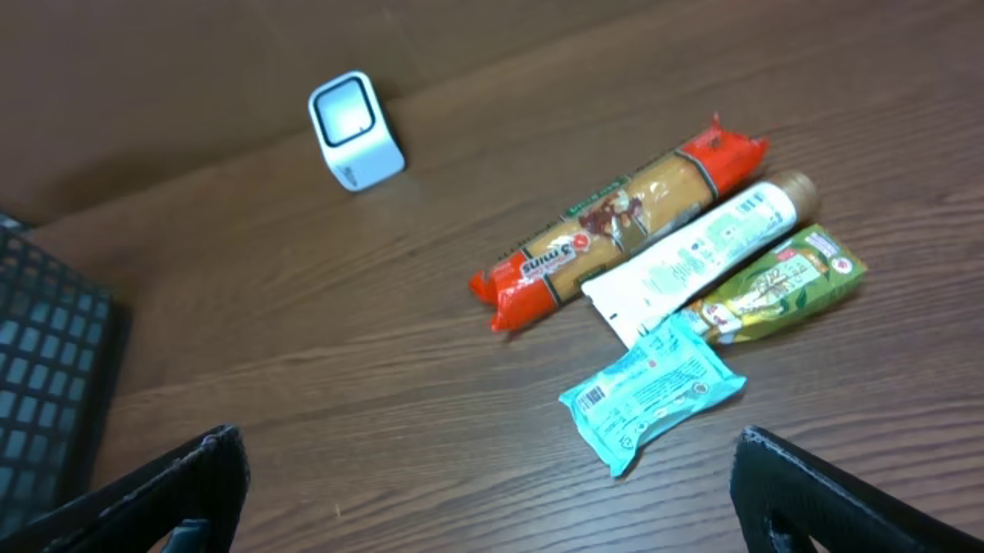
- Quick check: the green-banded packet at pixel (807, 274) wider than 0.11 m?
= no
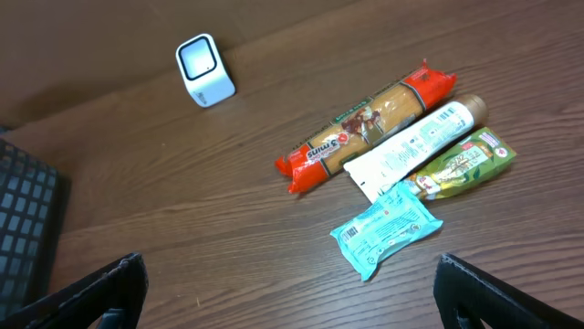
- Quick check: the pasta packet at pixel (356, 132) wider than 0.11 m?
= no
